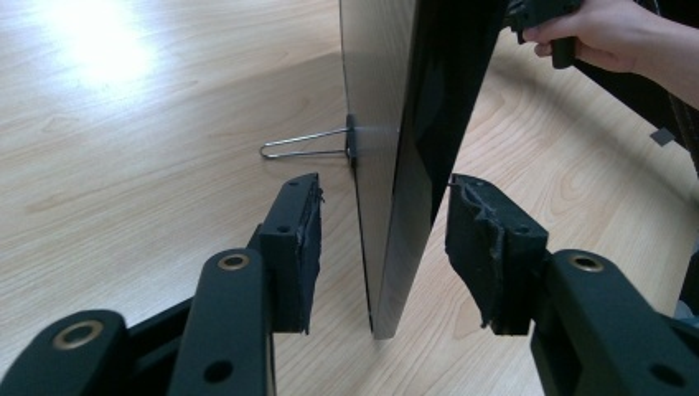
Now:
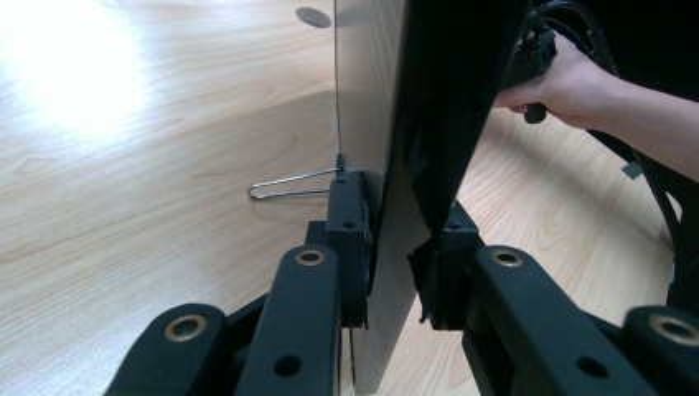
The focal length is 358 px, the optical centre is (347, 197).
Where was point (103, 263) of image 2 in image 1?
[124, 214]
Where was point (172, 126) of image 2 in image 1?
[187, 88]
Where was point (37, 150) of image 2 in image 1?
[62, 110]
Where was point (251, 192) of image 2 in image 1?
[263, 151]
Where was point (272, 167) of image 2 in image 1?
[284, 128]
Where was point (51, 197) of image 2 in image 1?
[76, 153]
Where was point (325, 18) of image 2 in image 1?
out of view
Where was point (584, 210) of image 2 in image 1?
[605, 176]
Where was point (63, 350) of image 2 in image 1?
[91, 289]
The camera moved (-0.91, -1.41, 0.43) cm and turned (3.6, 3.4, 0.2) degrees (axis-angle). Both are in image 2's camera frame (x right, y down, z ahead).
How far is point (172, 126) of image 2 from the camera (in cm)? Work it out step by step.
In image 1: (187, 88)
Lens distortion: small
Corrected for the turn = (187, 88) rotated by (-3.6, -3.4, -0.2) degrees = (163, 110)
Shift in y = 110 - 126 = -16 px
Pixels from centre = 110 - 197 = -87 px
Depth = (focal length * move down - pixels from centre * move ahead) / shift = (358 * (-1.41) - (-87) * 0.43) / (-16) = (-504.78 - (-37.41)) / (-16) = -467.37 / (-16) = 29.2 cm
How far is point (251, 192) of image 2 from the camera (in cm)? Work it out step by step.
In image 1: (263, 151)
Lens distortion: small
Corrected for the turn = (263, 151) rotated by (-3.6, -3.4, -0.2) degrees = (241, 174)
Shift in y = 174 - 192 = -18 px
Pixels from centre = 174 - 197 = -23 px
Depth = (focal length * move down - pixels from centre * move ahead) / shift = (358 * (-1.41) - (-23) * 0.43) / (-18) = (-504.78 - (-9.89)) / (-18) = -494.89 / (-18) = 27.5 cm
